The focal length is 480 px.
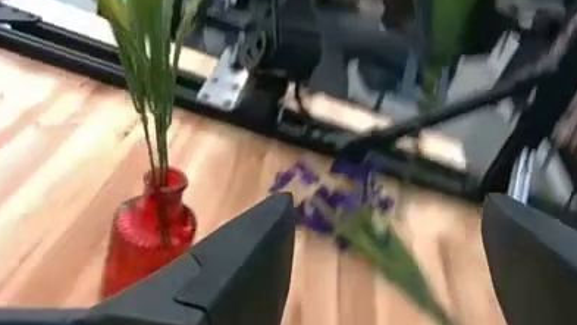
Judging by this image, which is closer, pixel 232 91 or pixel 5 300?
pixel 5 300

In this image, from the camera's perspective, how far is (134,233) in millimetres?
355

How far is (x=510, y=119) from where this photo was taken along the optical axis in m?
0.64

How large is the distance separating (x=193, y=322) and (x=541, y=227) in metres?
0.06

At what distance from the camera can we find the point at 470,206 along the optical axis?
0.68 metres

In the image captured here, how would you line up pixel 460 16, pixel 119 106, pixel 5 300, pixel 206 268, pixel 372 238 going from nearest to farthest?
pixel 206 268
pixel 460 16
pixel 5 300
pixel 372 238
pixel 119 106

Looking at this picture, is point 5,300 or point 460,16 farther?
point 5,300

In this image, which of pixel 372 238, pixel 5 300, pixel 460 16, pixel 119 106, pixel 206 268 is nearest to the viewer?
pixel 206 268

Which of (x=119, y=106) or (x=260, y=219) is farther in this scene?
(x=119, y=106)

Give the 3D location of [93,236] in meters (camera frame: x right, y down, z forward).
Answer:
(-0.171, 0.064, 0.451)

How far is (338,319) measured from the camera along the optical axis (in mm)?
452

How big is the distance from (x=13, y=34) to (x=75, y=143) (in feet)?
0.70

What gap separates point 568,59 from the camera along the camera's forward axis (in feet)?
1.79

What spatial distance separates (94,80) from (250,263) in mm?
633

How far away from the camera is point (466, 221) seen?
2.115ft

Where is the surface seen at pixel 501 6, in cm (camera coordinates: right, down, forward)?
(14.3, -10.5, 29.9)

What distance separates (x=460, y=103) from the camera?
608 mm

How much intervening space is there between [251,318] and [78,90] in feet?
1.99

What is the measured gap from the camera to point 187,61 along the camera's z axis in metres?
0.74

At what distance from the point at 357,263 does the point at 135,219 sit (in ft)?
0.83

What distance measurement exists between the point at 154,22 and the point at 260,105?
38.3 centimetres

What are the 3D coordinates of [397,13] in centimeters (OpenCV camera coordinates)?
(7.3, -10.0, 30.9)

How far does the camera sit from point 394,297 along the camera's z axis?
0.49m
